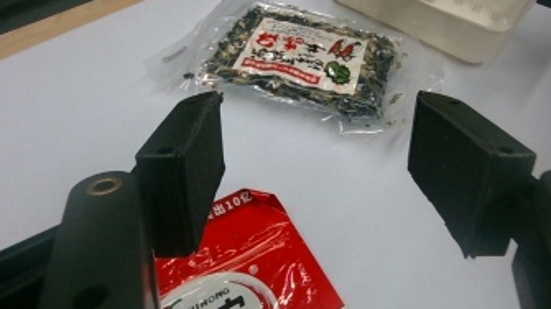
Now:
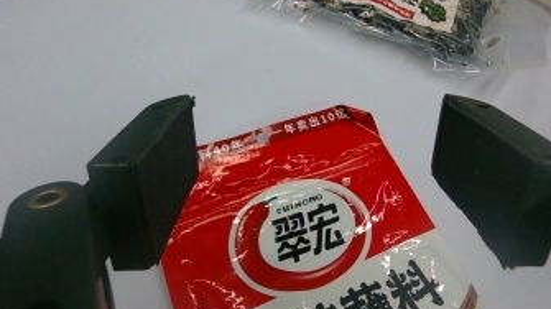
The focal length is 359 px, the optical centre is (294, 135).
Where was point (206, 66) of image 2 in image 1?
[113, 159]
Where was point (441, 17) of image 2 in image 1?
[345, 78]
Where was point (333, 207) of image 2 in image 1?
[240, 301]
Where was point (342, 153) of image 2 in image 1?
[249, 239]
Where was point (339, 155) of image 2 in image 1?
[246, 241]
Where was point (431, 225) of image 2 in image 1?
[340, 304]
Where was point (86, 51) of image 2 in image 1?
out of view
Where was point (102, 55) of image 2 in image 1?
[1, 161]
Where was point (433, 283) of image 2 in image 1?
out of view
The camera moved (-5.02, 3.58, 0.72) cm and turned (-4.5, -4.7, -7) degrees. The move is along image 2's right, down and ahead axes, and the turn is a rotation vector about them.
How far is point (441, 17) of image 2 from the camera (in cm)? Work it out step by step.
In image 1: (345, 78)
Lens distortion: small
Corrected for the turn = (345, 78) rotated by (4.5, 4.7, 7) degrees = (385, 56)
Parallax in x = 385 - 441 = -56 px
Pixels from centre = 385 - 294 = 91 px
Depth = (focal length * move right - pixels from centre * move ahead) / parallax = (359 * (-5.02) - 91 * 0.72) / (-56) = (-1802.18 - 65.52) / (-56) = -1867.7 / (-56) = 33.4 cm
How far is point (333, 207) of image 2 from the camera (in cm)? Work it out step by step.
In image 1: (240, 301)
Lens distortion: small
Corrected for the turn = (240, 301) rotated by (4.5, 4.7, 7) degrees = (254, 261)
Parallax in x = 254 - 333 = -79 px
Pixels from centre = 254 - 294 = -40 px
Depth = (focal length * move right - pixels from centre * move ahead) / parallax = (359 * (-5.02) - (-40) * 0.72) / (-79) = (-1802.18 - (-28.8)) / (-79) = -1773.38 / (-79) = 22.4 cm
